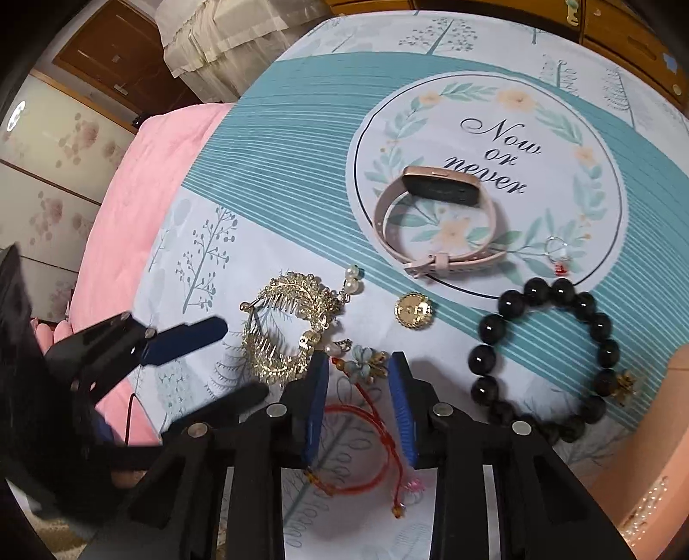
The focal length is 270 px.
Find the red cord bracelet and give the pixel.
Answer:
[366, 452]

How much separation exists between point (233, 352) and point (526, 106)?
295mm

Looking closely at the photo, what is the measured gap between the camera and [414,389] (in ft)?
0.301

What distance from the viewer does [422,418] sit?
0.251ft

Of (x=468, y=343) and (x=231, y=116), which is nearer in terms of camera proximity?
(x=468, y=343)

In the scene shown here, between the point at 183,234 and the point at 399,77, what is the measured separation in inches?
10.61

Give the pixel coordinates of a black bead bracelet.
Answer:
(550, 357)

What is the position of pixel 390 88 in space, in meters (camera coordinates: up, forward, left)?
(0.179, 0.174, -0.030)

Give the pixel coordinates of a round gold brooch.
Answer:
(413, 310)

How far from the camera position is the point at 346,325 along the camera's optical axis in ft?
0.498

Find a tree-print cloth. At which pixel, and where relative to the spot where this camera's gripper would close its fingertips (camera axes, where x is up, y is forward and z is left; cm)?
(301, 142), offset (16.8, 6.6, 4.8)

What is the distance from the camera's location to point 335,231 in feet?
0.543

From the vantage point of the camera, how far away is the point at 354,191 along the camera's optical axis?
6.54 inches

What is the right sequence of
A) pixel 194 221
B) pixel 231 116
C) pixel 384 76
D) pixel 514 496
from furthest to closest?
pixel 231 116, pixel 194 221, pixel 384 76, pixel 514 496

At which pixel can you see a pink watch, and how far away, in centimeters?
[435,219], 14.3 centimeters

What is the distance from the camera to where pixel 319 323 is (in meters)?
0.152

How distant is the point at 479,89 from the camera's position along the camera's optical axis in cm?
14.5

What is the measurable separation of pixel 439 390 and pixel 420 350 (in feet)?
0.078

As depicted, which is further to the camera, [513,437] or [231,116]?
[231,116]

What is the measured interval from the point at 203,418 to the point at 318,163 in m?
0.184

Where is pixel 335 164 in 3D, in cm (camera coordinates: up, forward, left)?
(9.6, 17.6, 1.5)

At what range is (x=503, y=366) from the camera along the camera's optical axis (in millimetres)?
116
